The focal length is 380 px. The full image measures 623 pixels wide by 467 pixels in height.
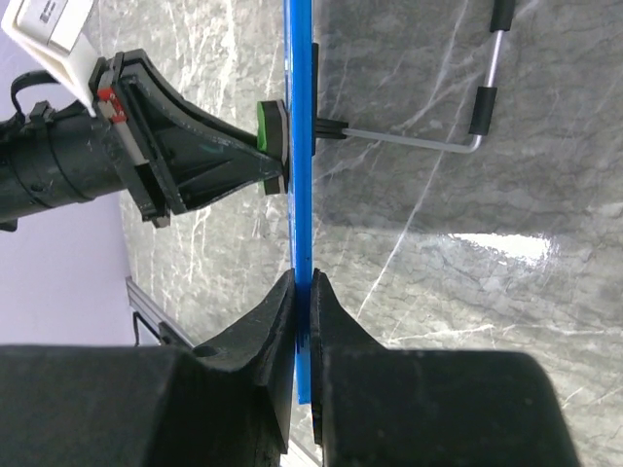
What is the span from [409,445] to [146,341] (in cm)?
93.8

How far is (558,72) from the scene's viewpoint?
0.19 m

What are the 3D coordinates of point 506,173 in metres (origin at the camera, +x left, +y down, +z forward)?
(-0.107, -0.033, 0.217)

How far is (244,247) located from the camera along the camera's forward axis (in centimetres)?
45.1

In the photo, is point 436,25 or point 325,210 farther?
point 325,210

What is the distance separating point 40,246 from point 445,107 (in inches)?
31.88

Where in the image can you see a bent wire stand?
(484, 112)

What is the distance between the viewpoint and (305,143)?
0.351 ft

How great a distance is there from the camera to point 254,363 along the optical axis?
6.4 centimetres

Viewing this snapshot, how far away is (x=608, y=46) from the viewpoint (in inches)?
6.77

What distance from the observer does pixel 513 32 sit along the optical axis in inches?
7.80

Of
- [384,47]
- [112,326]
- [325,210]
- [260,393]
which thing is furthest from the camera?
[112,326]

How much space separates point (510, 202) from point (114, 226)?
81.9 cm

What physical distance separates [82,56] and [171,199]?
97 mm

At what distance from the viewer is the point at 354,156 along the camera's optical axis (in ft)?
0.97

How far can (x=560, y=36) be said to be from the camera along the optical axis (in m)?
0.18

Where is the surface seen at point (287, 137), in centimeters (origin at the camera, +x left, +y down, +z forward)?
(2.3, -6.8, 27.8)

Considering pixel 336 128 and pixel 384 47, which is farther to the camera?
pixel 336 128
